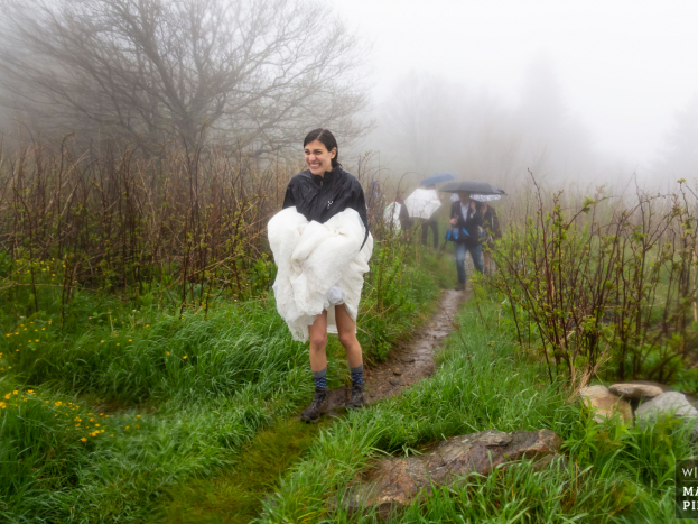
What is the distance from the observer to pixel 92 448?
2520 millimetres

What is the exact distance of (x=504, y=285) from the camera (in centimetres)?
390

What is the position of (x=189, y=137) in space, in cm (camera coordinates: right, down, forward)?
(-378, -296, 1070)

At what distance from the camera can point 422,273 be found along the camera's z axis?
23.3ft

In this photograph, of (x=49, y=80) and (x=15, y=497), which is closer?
(x=15, y=497)

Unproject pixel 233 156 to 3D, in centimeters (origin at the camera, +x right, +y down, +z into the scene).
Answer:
(-250, -229, 971)

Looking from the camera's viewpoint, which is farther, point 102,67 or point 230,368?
point 102,67

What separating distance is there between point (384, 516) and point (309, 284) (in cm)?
128

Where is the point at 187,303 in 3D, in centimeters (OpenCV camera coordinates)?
(-145, 37, 405)

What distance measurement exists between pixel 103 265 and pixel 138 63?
7.77m

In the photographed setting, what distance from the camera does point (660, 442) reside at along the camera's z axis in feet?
6.87

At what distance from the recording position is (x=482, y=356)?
3605 mm

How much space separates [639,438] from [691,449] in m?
0.23

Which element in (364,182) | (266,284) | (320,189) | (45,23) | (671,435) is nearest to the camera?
(671,435)

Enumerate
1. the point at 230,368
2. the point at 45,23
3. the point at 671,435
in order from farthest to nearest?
the point at 45,23 > the point at 230,368 > the point at 671,435

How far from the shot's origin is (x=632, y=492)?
191 cm

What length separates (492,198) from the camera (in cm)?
794

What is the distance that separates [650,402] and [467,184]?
599cm

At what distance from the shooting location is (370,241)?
294cm

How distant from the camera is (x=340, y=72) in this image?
1156cm

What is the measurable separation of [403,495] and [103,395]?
2271 millimetres

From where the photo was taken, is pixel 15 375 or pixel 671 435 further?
pixel 15 375

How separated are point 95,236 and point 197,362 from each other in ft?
7.87
